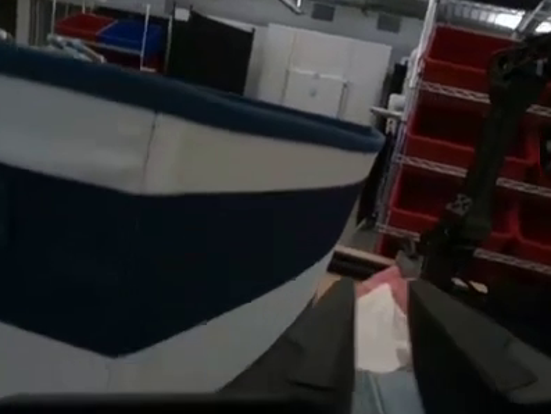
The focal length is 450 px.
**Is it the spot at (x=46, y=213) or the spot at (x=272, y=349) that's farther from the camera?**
spot at (x=46, y=213)

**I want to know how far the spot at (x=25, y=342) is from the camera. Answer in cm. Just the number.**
19.6

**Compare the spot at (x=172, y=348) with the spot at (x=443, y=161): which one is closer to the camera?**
spot at (x=172, y=348)

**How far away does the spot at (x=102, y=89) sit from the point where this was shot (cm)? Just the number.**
15.3

